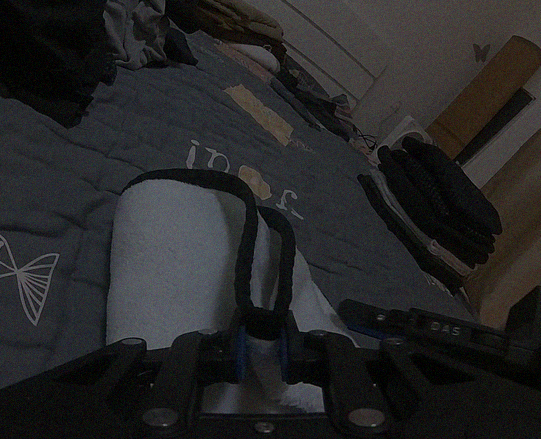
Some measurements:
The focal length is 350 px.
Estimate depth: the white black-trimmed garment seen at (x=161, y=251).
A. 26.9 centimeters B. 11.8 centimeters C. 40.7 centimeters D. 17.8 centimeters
D.
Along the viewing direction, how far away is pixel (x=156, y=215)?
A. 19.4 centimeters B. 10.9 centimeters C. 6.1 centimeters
A.
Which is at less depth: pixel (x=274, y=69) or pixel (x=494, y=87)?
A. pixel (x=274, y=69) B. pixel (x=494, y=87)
A.
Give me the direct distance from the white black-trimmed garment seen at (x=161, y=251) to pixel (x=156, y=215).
2.6 centimeters.
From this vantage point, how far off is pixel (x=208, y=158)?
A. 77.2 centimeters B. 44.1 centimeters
B.
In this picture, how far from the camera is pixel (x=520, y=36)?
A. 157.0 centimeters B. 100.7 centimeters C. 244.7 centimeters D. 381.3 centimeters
A.
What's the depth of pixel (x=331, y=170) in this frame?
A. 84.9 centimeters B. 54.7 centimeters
A.
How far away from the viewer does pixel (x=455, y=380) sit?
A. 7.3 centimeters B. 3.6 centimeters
A.
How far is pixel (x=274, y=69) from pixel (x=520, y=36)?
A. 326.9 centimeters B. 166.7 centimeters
B.
